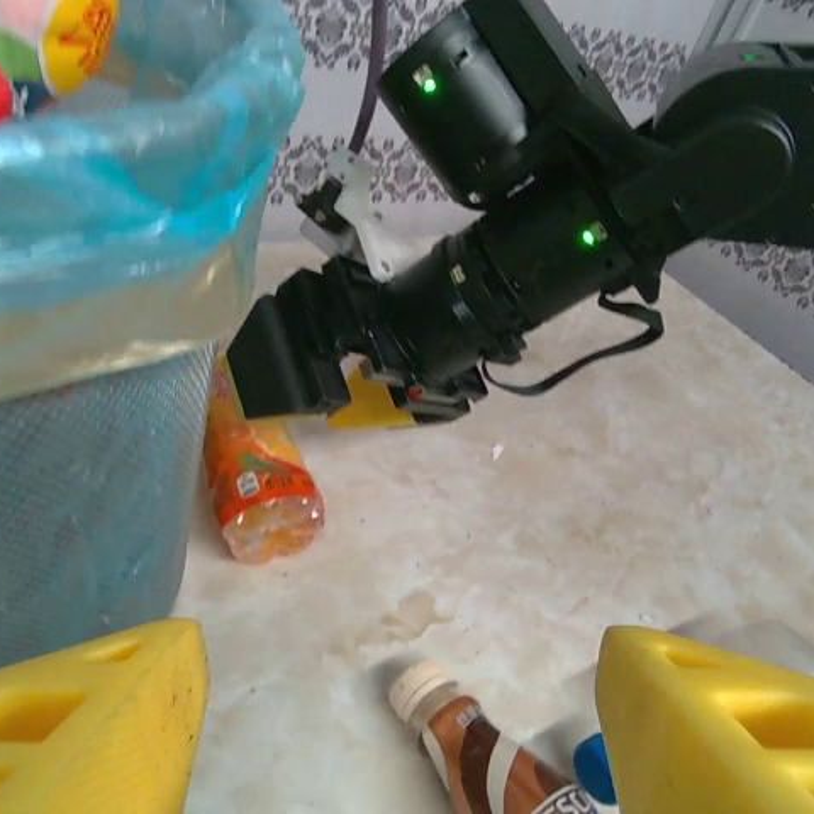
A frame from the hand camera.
<question>If the aim is to nudge the brown bottle at <489, 775> so it ends up nearer the orange-capped bottle at <267, 499>, should the gripper contact the brown bottle at <489, 775> on its left or right side from the camera's perspective?
(A) right
(B) left</question>
<answer>A</answer>
<question>Which side of the orange-capped bottle at <267, 499>, left or right from the camera's view, can a gripper come in from sideways with no risk of bumping the brown bottle at <489, 775>?
(A) right
(B) left</question>
<answer>B</answer>
